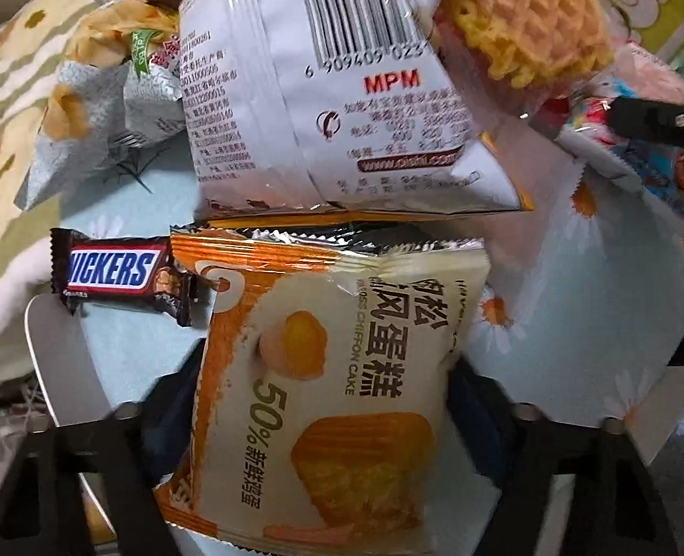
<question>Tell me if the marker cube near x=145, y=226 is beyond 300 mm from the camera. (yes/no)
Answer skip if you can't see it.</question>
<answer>skip</answer>
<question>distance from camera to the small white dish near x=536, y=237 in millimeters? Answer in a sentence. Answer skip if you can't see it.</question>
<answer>skip</answer>
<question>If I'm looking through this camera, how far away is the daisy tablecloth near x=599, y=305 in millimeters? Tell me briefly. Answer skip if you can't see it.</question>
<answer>141 mm, roughly.</answer>
